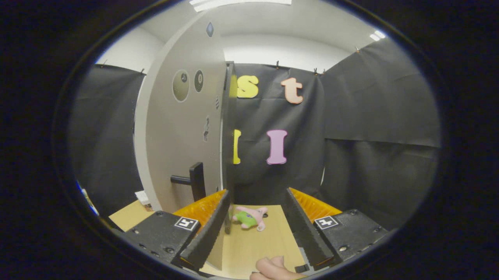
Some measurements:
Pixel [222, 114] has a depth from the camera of 453 mm.
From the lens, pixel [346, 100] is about 640 mm away.
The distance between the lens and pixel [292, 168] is 1023 mm.
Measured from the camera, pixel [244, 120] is 1004 mm away.
